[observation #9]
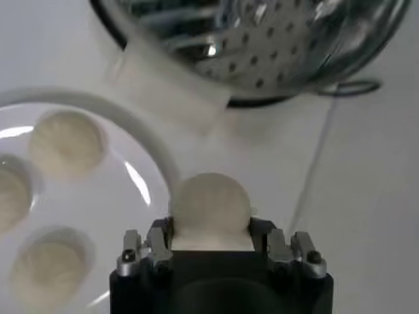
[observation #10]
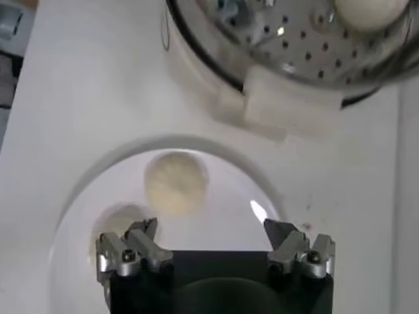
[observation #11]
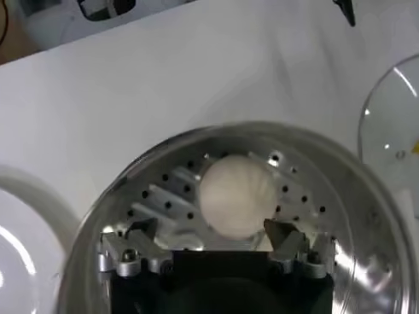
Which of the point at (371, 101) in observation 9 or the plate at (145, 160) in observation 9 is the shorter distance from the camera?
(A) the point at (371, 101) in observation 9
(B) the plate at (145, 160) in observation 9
(B)
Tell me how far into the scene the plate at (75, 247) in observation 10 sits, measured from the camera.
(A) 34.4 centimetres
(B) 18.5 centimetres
(A)
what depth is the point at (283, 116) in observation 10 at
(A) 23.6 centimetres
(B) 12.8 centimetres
(A)
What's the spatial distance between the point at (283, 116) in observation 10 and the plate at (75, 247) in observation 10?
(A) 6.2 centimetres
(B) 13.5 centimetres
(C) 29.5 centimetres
(C)
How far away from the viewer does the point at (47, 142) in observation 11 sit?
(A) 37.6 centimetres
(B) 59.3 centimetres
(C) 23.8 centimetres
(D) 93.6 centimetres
(A)
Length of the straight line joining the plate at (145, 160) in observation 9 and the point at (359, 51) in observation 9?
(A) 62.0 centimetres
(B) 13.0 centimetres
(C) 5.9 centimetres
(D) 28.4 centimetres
(D)
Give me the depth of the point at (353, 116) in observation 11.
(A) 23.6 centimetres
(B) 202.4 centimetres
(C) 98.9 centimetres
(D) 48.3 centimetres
(D)
